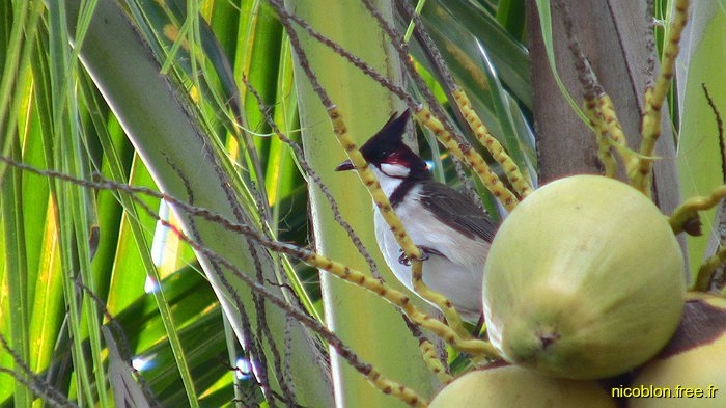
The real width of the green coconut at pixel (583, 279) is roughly 0.17 m.
